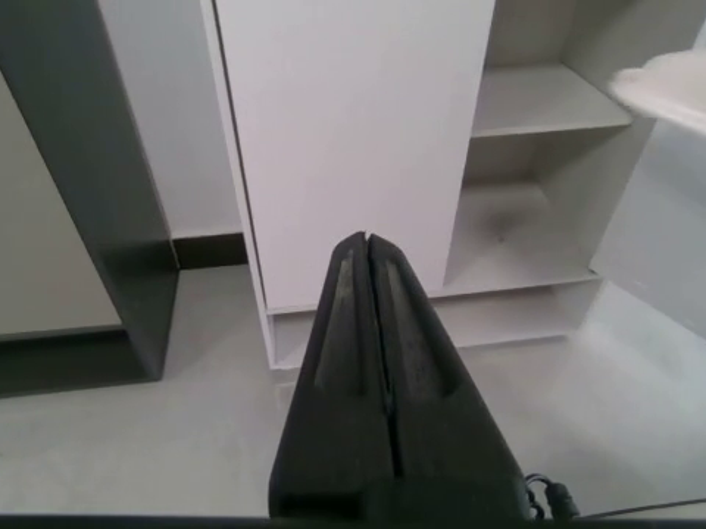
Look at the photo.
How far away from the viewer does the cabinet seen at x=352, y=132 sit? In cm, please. 38.6
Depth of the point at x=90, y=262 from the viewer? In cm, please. 42.8
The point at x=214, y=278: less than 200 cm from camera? yes
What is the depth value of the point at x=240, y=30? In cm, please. 32.1
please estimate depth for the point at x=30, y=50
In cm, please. 34.0
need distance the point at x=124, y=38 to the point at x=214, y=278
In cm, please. 32.4
